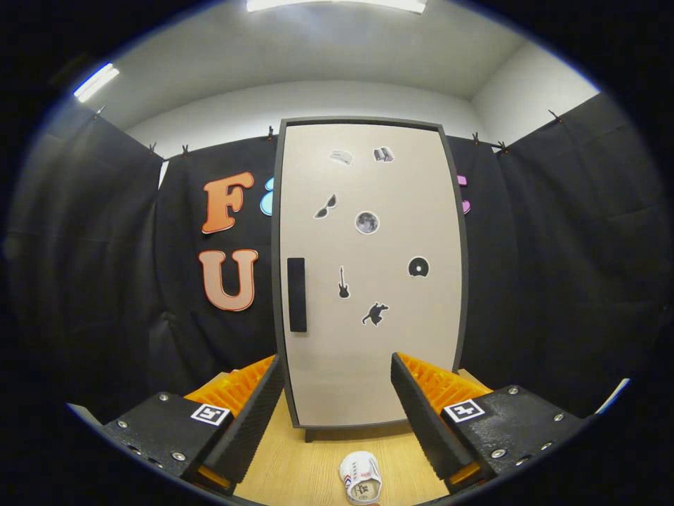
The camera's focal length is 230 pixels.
- Euclidean the spot at pixel x=530, y=198–the black handle near x=297, y=294: 44in
- excess range of the spot at pixel x=246, y=100 relative to the spot at pixel x=370, y=172: 24in
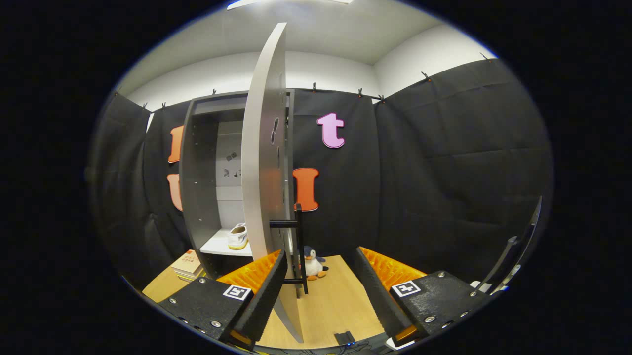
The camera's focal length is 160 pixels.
- Euclidean the matching marker near x=406, y=288–the white shoe near x=238, y=237: 22in
- excess range of the toy penguin near x=312, y=264 relative to the shoe cabinet near x=197, y=187: 9in
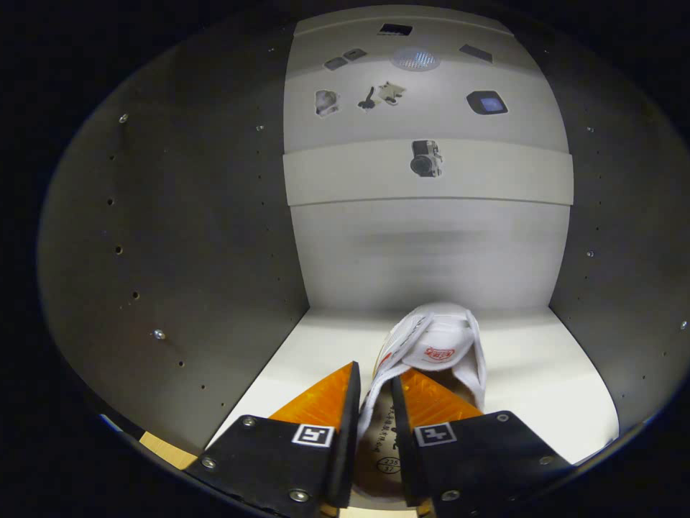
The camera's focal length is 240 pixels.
- Euclidean the shoe cabinet near x=184, y=237–the spot at pixel x=415, y=379: 7in
- excess range of the spot at pixel x=573, y=232 relative to the spot at pixel x=462, y=405: 4in
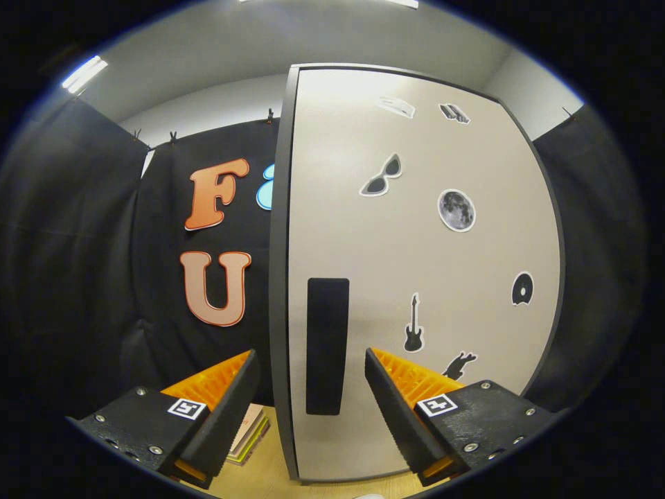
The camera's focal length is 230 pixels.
- Euclidean the spot at pixel x=447, y=404–the shoe cabinet near x=418, y=263: 5in
